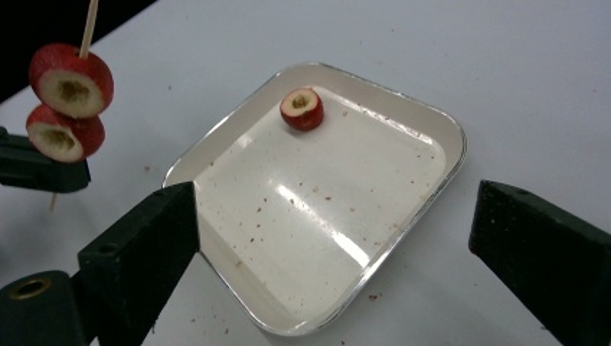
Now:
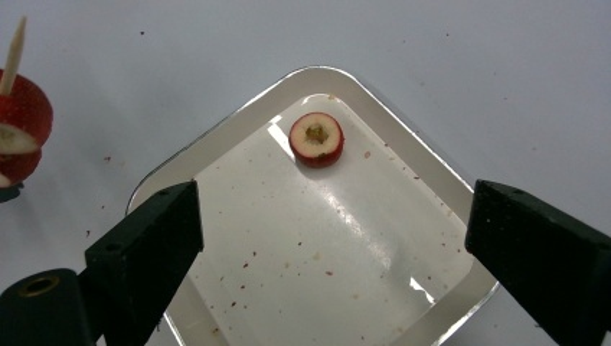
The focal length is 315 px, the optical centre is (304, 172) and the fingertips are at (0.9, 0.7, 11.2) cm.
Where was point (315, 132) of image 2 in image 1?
[299, 102]
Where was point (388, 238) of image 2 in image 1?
[372, 164]
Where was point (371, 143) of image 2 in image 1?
[346, 107]
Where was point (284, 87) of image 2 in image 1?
[274, 84]
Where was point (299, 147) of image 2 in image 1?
[287, 112]
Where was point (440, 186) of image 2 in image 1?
[406, 117]
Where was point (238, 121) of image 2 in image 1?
[241, 115]
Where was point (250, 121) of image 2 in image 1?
[251, 114]
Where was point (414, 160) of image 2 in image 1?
[382, 106]
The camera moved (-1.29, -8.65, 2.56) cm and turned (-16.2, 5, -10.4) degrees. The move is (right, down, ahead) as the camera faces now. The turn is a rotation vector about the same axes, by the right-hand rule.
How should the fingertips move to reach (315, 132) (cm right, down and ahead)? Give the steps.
In image 1: (299, 102)
Lens distortion: small
Without the rotation = (299, 102) rotated by (16.2, -5, 10.4) degrees = (292, -3)
Disparity in y = -3 - 132 = -135 px
Pixels from centre = -3 - 172 = -175 px
Depth = (focal length * move down - pixels from centre * move ahead) / disparity = (315 * (-8.65) - (-175) * 2.56) / (-135) = (-2724.75 - (-448)) / (-135) = -2276.75 / (-135) = 16.9 cm
Right of the camera = (x - centre x) * depth / focal length = (315 - 304) * 16.9 / 315 = 0.6 cm
Down from the camera = (y - centre y) * depth / focal length = (132 - 172) * 16.9 / 315 = -2.1 cm
From the fingertips = (right, down, depth) - fingertips = (0.6, -2.1, 16.9) - (0.9, 0.7, 11.2) = (-0.3, -2.8, 5.7) cm
Would closing now pinch that exact spot? no
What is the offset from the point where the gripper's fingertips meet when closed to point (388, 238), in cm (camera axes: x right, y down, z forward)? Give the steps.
In image 1: (372, 164)
Lens distortion: small
Without the rotation = (372, 164) rotated by (16.2, -5, 10.4) degrees = (355, 84)
Disparity in y = 84 - 238 = -154 px
Pixels from centre = 84 - 172 = -88 px
Depth = (focal length * move down - pixels from centre * move ahead) / disparity = (315 * (-8.65) - (-88) * 2.56) / (-154) = (-2724.75 - (-225.28)) / (-154) = -2499.47 / (-154) = 16.2 cm
Right of the camera = (x - centre x) * depth / focal length = (388 - 304) * 16.2 / 315 = 4.3 cm
Down from the camera = (y - centre y) * depth / focal length = (238 - 172) * 16.2 / 315 = 3.4 cm
From the fingertips = (right, down, depth) - fingertips = (4.3, 3.4, 16.2) - (0.9, 0.7, 11.2) = (3.4, 2.7, 5.0) cm
Would closing now pinch that exact spot? no
